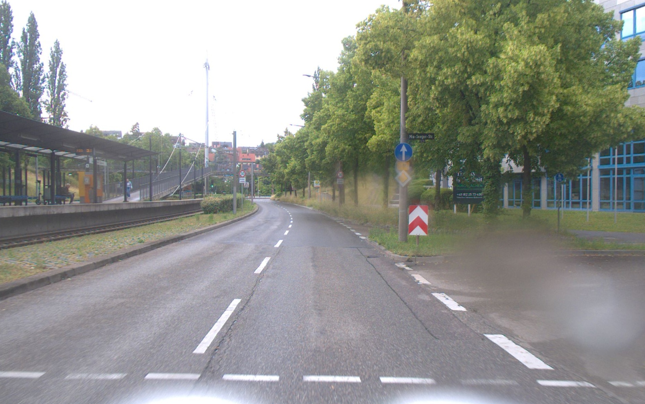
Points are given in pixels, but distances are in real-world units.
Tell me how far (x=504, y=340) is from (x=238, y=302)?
3.91m

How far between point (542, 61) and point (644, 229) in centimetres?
2010

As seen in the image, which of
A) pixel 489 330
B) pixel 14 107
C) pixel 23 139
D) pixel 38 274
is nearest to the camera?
pixel 489 330

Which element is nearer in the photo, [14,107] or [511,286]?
[511,286]

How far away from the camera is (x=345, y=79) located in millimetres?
38286

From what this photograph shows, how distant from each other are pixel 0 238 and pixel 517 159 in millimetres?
23163

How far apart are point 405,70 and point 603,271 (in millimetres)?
7858

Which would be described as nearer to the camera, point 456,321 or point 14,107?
point 456,321

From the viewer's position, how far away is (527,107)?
45.9 feet

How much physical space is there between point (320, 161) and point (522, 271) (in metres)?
32.9

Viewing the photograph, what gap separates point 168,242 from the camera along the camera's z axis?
56.5ft

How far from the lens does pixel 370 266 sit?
1384 cm

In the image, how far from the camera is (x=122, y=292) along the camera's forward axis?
9123mm

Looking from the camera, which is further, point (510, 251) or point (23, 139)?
point (23, 139)

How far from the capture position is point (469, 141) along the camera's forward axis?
636 inches

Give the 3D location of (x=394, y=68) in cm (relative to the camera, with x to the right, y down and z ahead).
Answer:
(221, -389, 1718)

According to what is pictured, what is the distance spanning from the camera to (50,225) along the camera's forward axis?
80.4ft

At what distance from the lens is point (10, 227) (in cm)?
2114

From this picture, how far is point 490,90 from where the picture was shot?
48.2ft

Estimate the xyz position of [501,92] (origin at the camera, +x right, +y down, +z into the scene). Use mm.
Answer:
(4619, -2691, 14422)

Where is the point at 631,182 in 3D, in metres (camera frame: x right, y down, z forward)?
(22.41, -1.36, 40.56)

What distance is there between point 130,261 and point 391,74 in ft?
29.7

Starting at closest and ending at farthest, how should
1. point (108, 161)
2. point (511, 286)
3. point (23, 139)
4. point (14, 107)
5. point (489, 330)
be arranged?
point (489, 330), point (511, 286), point (23, 139), point (108, 161), point (14, 107)
